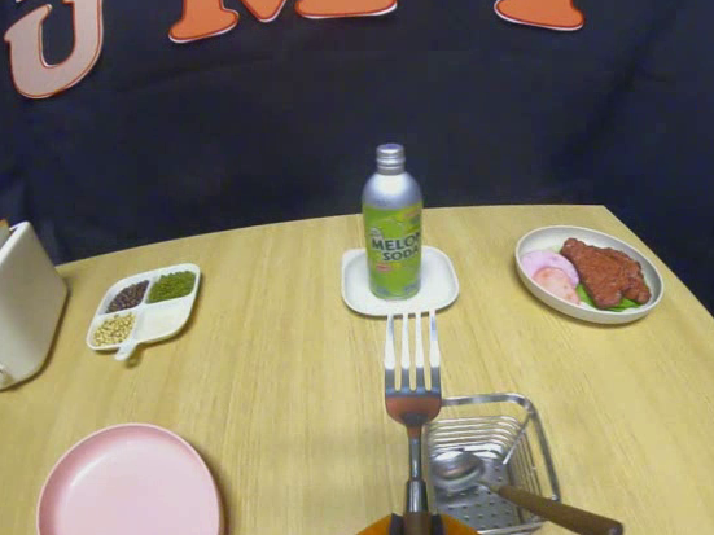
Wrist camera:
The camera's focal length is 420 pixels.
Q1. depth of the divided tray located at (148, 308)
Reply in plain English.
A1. The distance from the camera to the divided tray located at (148, 308) is 20.5 in.

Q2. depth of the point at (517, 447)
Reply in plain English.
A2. The distance from the camera to the point at (517, 447) is 10.6 in.

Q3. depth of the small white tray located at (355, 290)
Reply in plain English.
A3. The distance from the camera to the small white tray located at (355, 290) is 20.5 in.

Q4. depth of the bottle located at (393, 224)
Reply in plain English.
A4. The distance from the camera to the bottle located at (393, 224) is 16.6 in.

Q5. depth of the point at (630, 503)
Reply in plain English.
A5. The distance from the camera to the point at (630, 503) is 9.2 in.

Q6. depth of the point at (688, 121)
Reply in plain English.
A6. The distance from the camera to the point at (688, 121) is 23.0 in.

